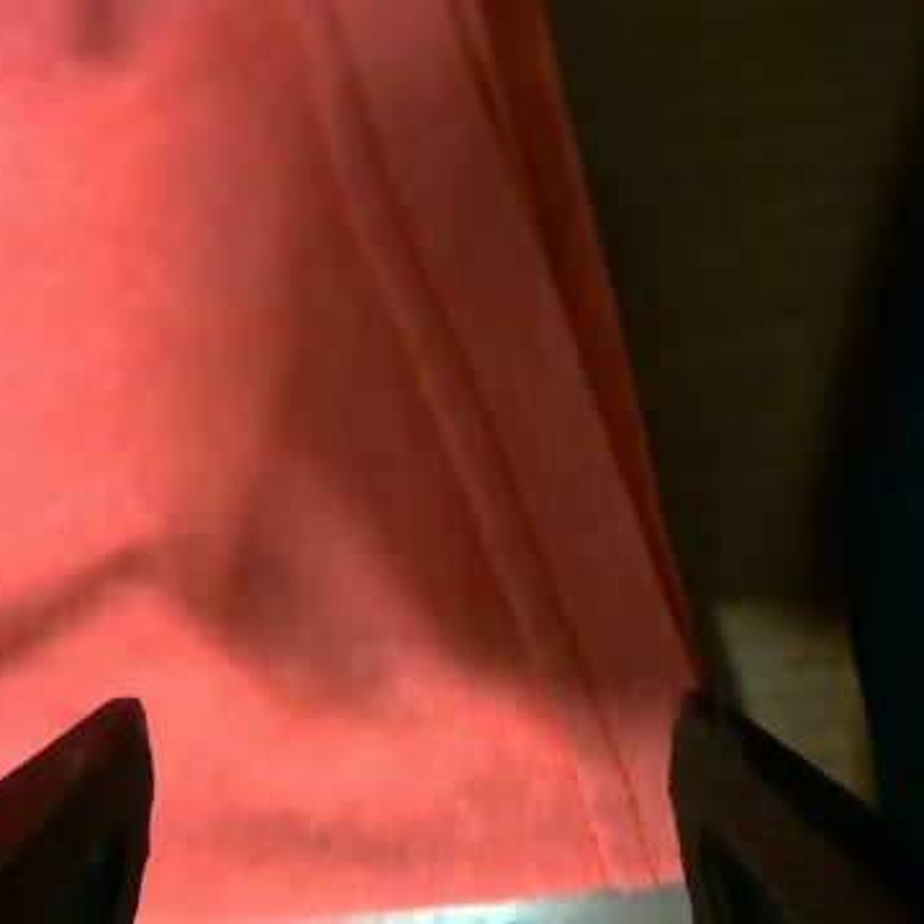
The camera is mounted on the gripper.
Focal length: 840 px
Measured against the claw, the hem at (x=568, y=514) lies right.
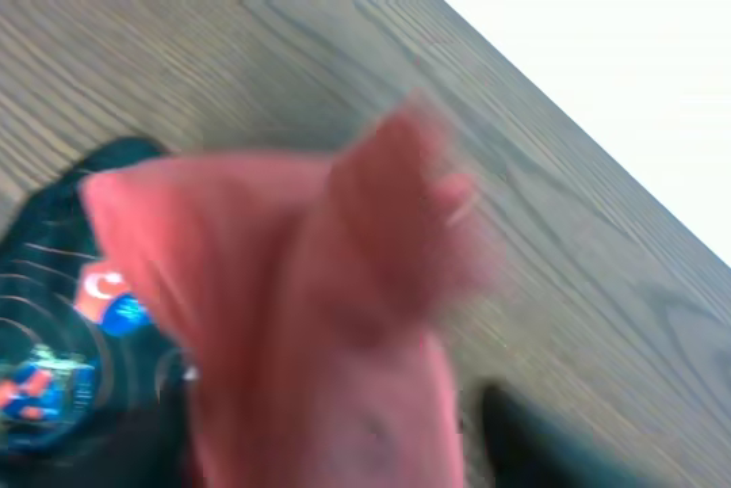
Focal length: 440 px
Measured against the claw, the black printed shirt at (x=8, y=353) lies left.
